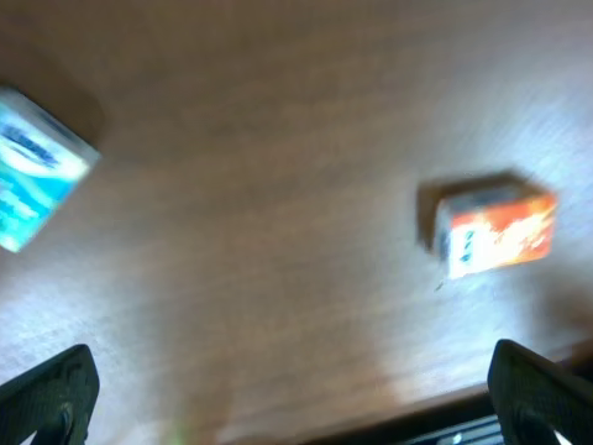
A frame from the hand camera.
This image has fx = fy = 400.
Q1. Of pixel <457, 419> and pixel <93, 372>, is the latter farther from the camera?
A1. no

Q2. Is pixel <561, 391> farther from the camera than pixel <403, 414>, or is it the other way around? Tell me briefly.
A2. Farther: pixel <403, 414>

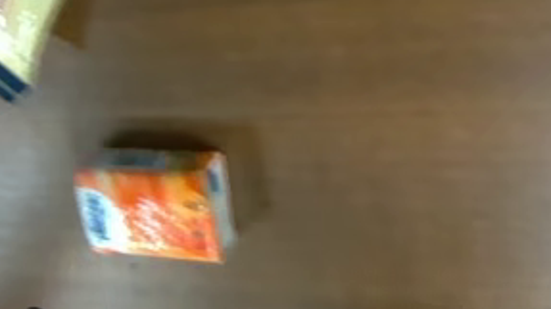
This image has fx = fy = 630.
Q3. Of pixel <4, 200> and pixel <196, 181>, is the latter farther from the camera?
A3. no

Q4. Is pixel <187, 300> farther from the camera than pixel <279, 160>, or is it the other way around? Tell me briefly.
A4. Farther: pixel <187, 300>

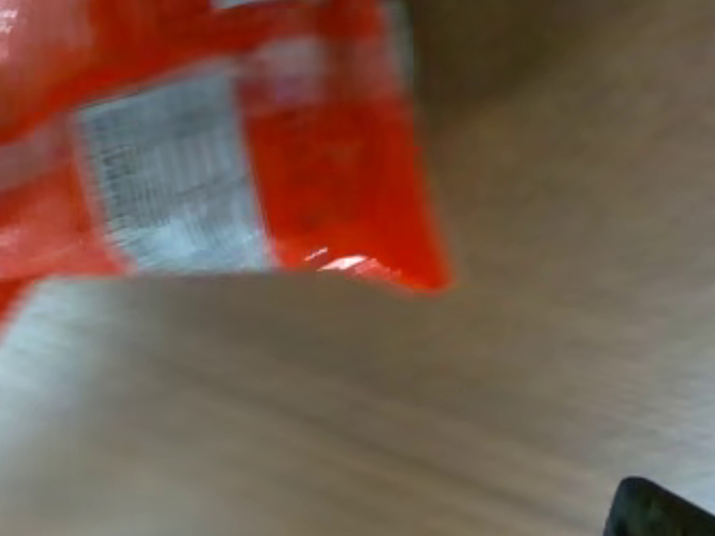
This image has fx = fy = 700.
Q5. Of pixel <696, 397> and pixel <408, 459>, is the latter farther from the camera?
A5. yes

Q6. Is pixel <634, 37> farther from the camera than pixel <550, 504>, or is it the other way around? Tell me briefly.
A6. Farther: pixel <550, 504>

